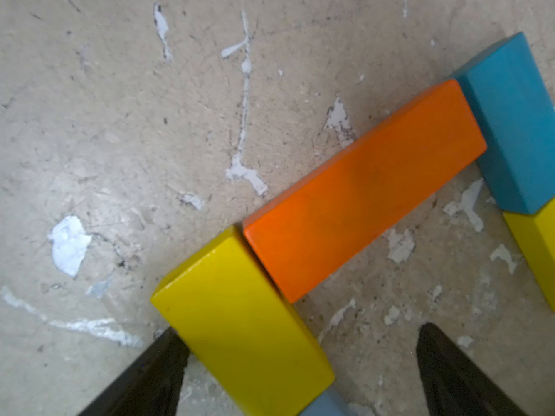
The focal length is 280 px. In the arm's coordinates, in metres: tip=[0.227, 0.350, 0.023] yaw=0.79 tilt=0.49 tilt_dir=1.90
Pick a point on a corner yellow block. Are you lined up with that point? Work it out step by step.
Corner yellow block: pixel (243, 322)
Where the gripper would land: (301, 341)
Gap right in the image ≈ -0.020 m
Gap up in the image ≈ 0.010 m
Image right, in the arm's axes = (cos(yaw), sin(yaw)) = (cos(0.79), sin(0.79)) = (0.704, 0.710)
Image up, in the arm's axes = (-sin(yaw), cos(yaw)) = (-0.710, 0.704)
Move = gap right × image right + gap up × image up = -0.020 × (0.704, 0.710) + 0.010 × (-0.710, 0.704) = (-0.021, -0.007) m
Goal = tip + move = (0.227, 0.350) + (-0.021, -0.007) = (0.206, 0.343) m
Distance to move = √((-0.021)² + (-0.007)²) = 0.022 m
Lined up (within 0.02 m)? 0.022 ≥ 0.02, so no
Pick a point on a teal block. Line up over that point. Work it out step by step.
Teal block: pixel (517, 126)
Where the gripper would land: (301, 341)
Gap right in the image ≈ 0.082 m
Gap up in the image ≈ 0.070 m
Image right, in the arm's axes = (cos(yaw), sin(yaw)) = (cos(0.79), sin(0.79)) = (0.704, 0.710)
Image up, in the arm's axes = (-sin(yaw), cos(yaw)) = (-0.710, 0.704)
Move = gap right × image right + gap up × image up = 0.082 × (0.704, 0.710) + 0.070 × (-0.710, 0.704) = (0.008, 0.108) m
Goal = tip + move = (0.227, 0.350) + (0.008, 0.108) = (0.235, 0.458) m
Distance to move = √(0.008² + 0.108²) = 0.108 m
Lined up before moving (within 0.02 m)? 0.108 ≥ 0.02, so no
